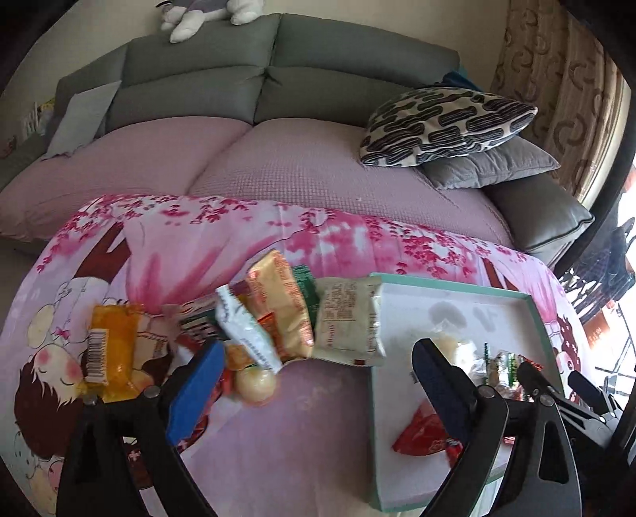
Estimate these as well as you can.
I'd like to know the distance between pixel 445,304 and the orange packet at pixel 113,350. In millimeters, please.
Approximately 355 millimeters
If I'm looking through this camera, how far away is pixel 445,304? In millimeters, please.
Approximately 273 millimeters
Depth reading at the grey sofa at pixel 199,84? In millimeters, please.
Approximately 636 millimeters
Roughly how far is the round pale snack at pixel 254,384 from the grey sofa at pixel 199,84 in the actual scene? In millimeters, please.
Approximately 1013 millimeters
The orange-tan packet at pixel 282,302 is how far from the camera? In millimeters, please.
Approximately 181 millimeters
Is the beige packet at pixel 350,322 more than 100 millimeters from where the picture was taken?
Yes
